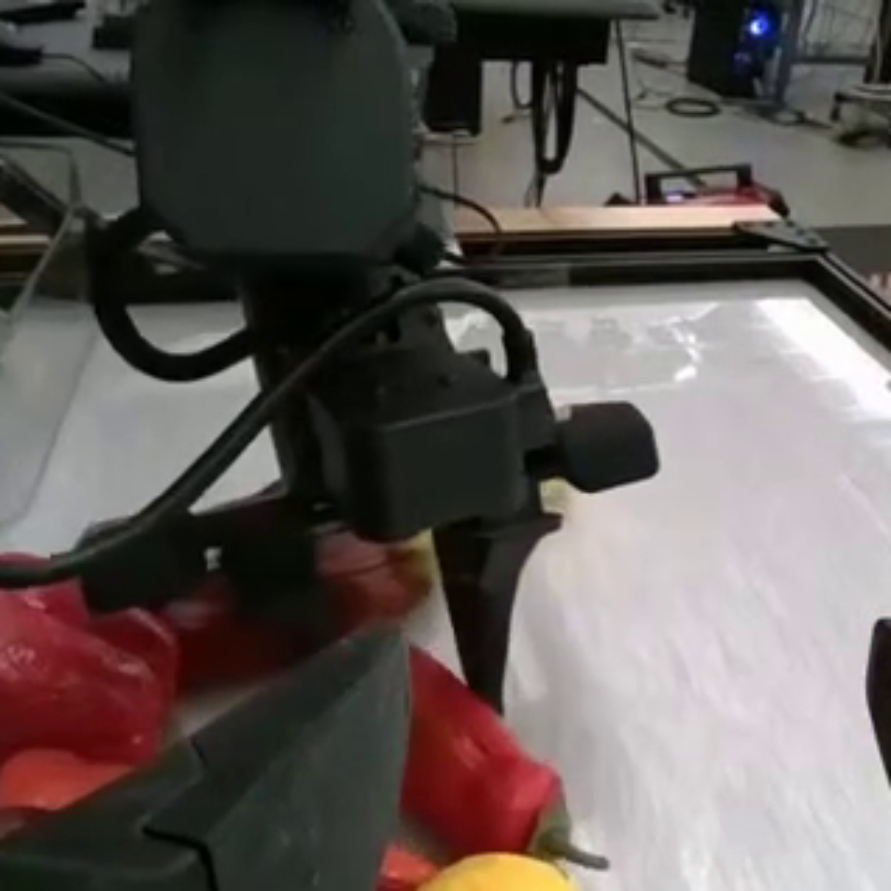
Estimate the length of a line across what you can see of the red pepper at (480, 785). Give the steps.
Real size ≈ 3.8 cm
Endpoints: (434, 833), (519, 747)
Size in pixels = sqrt((519 - 434)^2 + (833 - 747)^2) = 121 px
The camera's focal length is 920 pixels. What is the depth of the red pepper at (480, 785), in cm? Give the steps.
Distance from the camera = focal length * real size / size in pixels = 920 * 3.8 / 121 = 28.9 cm
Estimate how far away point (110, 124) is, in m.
0.94
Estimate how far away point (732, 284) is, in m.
0.73
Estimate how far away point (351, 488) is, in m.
0.24
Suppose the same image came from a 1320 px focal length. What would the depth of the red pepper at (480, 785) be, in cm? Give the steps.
Distance from the camera = focal length * real size / size in pixels = 1320 * 3.8 / 121 = 41.5 cm
